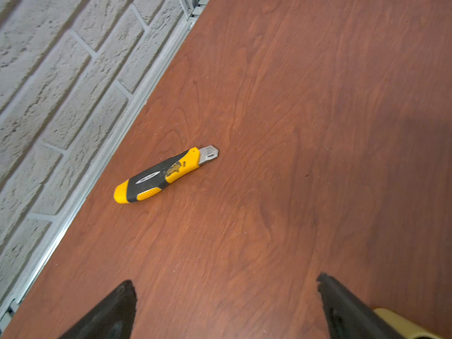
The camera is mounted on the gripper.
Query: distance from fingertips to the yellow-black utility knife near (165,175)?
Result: about 7.9 inches
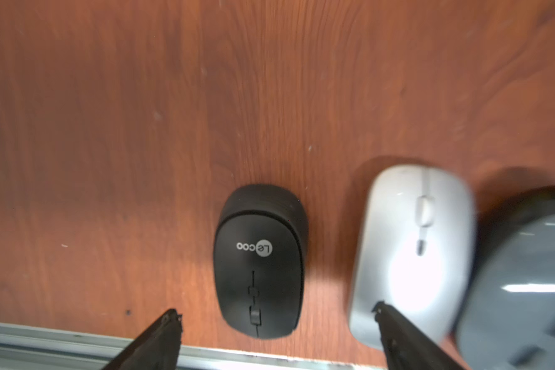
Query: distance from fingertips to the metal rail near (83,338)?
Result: about 8.7 inches
